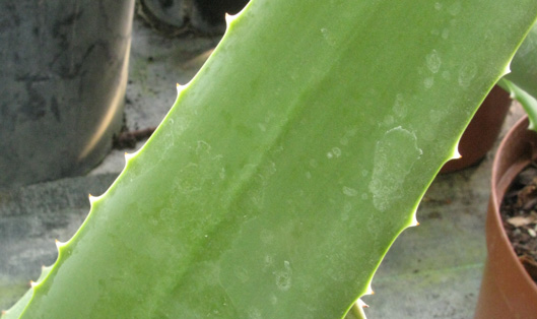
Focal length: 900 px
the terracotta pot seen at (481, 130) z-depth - 68.9 cm
